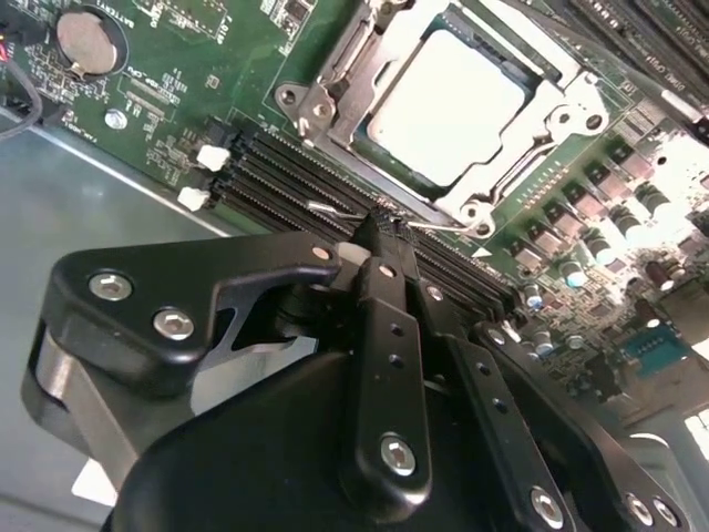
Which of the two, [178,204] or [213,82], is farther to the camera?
[178,204]

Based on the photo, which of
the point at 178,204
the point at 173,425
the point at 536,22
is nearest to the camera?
the point at 173,425

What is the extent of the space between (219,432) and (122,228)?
0.506 ft

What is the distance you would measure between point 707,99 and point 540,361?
136 millimetres

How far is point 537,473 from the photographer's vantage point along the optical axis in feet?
0.230

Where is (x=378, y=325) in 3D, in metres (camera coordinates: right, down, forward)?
(0.005, 0.013, 0.091)

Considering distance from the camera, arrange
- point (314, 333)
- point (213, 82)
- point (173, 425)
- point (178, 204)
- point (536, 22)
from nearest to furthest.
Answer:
point (173, 425), point (314, 333), point (536, 22), point (213, 82), point (178, 204)

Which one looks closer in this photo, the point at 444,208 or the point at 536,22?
the point at 536,22

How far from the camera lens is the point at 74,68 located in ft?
0.504

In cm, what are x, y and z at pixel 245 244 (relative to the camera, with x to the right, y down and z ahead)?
(-2.4, -0.4, 9.9)

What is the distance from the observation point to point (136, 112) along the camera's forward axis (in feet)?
0.548

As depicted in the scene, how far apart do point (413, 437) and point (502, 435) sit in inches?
0.73

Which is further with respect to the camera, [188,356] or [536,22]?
[536,22]

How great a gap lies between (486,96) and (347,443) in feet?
0.406

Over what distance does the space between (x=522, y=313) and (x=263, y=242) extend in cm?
13.4

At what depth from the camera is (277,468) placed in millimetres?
60

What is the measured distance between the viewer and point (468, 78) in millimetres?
142

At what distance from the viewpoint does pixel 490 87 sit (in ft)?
0.470

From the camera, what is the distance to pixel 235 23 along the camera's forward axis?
0.478 ft

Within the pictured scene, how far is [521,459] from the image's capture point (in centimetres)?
7.1

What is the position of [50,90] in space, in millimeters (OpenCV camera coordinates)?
(-115, -66, 165)

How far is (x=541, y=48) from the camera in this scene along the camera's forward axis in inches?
5.53

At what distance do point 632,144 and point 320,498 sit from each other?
163 millimetres
